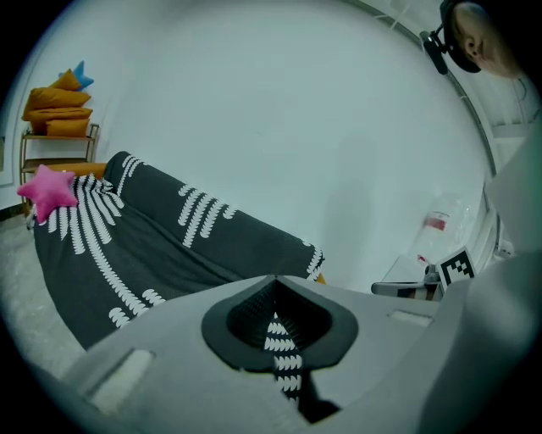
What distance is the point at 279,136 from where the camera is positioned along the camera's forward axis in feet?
1.672

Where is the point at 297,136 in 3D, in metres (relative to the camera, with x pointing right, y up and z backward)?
(0.111, 0.347, -0.510)

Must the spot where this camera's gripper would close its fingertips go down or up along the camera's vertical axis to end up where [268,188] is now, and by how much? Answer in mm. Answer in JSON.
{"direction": "up", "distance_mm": 171}

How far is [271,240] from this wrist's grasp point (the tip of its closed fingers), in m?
0.468

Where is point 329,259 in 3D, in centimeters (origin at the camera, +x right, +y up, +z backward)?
(33.6, -26.8, -69.1)

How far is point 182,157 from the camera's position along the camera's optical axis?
0.512 metres

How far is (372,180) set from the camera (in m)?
0.569

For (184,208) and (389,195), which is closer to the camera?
(184,208)

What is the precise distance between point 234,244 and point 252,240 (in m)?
0.085

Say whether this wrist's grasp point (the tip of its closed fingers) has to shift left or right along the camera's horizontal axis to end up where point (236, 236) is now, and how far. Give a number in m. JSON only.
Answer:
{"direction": "left", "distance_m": 0.165}

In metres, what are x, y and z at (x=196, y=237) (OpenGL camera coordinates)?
(-0.332, -0.104, -0.511)

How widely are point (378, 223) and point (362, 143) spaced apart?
1.525ft

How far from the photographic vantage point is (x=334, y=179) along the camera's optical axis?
1.863 ft

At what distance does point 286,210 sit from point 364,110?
2.203 feet

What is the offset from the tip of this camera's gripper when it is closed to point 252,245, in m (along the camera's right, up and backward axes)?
(-0.096, -0.086, -0.450)

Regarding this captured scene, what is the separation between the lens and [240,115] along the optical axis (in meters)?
0.476

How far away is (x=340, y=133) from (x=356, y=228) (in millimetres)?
507

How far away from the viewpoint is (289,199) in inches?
23.33

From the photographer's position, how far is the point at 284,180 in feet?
1.866

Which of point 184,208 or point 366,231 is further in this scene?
point 366,231

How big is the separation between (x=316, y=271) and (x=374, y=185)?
1.845ft

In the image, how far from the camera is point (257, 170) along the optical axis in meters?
0.552

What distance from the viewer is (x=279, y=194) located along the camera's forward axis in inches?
23.04

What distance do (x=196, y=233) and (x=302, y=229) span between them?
50.0cm

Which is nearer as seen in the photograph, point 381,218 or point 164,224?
point 164,224
